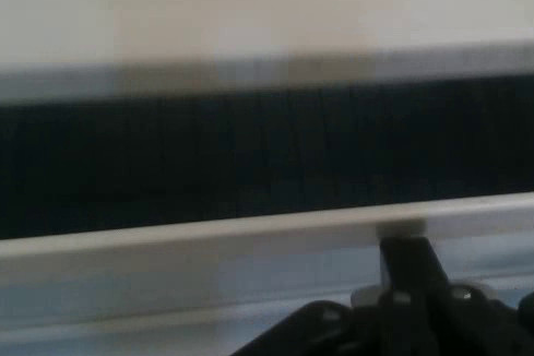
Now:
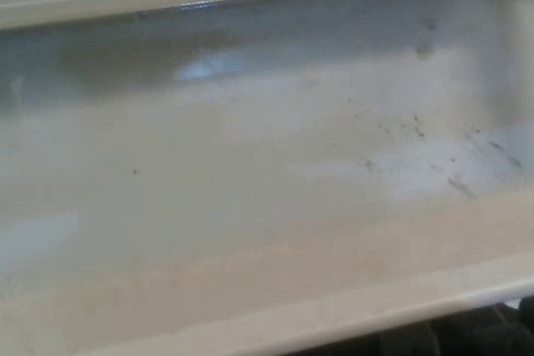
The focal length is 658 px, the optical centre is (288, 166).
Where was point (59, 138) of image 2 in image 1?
out of view
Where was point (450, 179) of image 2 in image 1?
out of view
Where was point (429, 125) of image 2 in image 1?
out of view
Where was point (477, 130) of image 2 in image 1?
out of view
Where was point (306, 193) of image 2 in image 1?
out of view
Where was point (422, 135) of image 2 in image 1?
out of view
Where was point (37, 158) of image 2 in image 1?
out of view
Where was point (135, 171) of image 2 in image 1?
out of view
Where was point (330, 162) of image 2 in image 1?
out of view
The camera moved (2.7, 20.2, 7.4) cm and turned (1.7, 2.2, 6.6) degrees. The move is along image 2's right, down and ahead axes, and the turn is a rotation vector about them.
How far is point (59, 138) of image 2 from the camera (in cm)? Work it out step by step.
Same point in image 1: out of view, so can't triangulate
Depth ≈ 33.0 cm
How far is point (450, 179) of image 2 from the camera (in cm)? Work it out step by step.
Same point in image 1: out of view, so can't triangulate
Depth ≈ 33.7 cm
